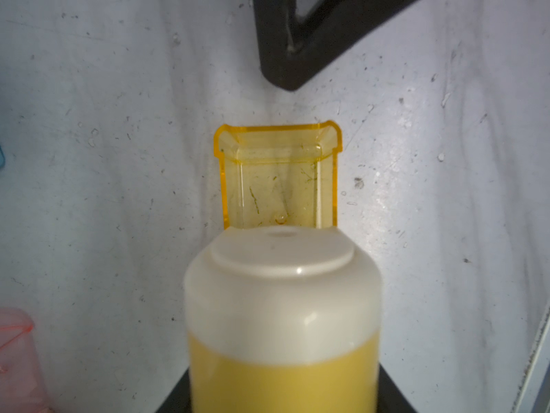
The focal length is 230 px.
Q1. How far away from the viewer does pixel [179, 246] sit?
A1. That's 120 millimetres.

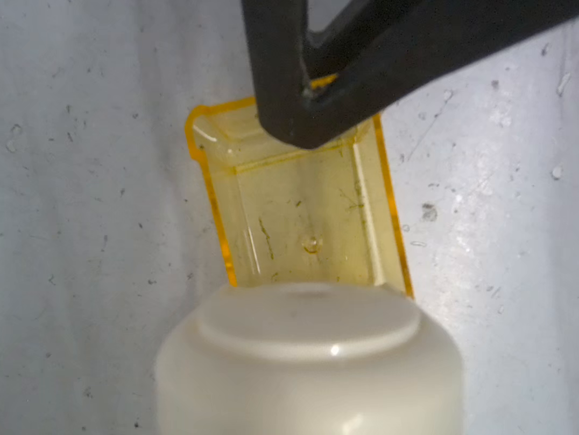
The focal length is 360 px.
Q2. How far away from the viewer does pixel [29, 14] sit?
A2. That's 118 millimetres.

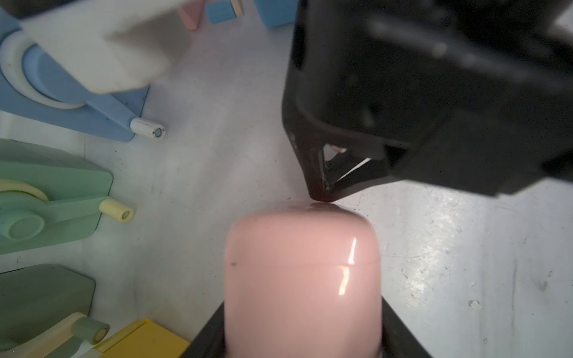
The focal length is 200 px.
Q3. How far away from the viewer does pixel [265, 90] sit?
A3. That's 147 millimetres.

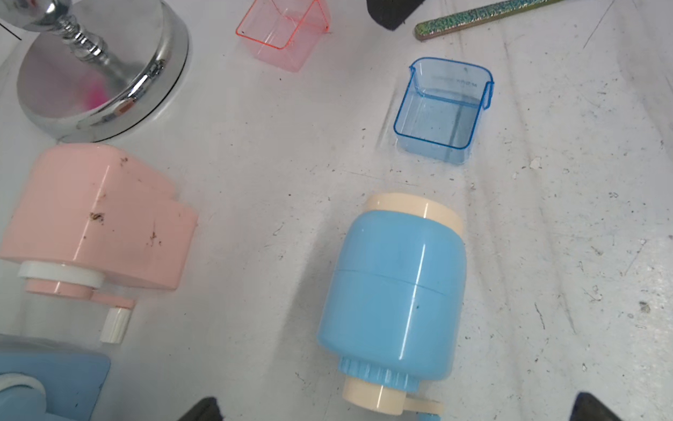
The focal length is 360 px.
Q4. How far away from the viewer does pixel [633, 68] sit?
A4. That's 220 millimetres.

